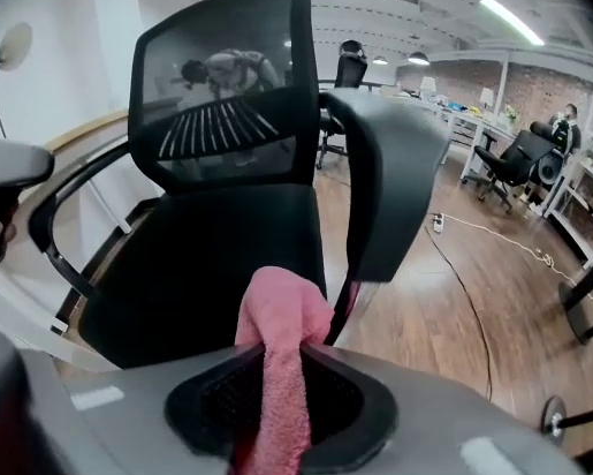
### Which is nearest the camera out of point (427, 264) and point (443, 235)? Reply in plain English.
Point (427, 264), I think.

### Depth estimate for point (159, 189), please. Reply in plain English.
It's roughly 1.293m from the lens.

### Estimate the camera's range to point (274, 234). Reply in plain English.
0.322m, roughly.

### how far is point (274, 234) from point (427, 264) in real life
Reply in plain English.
Just about 0.879m.

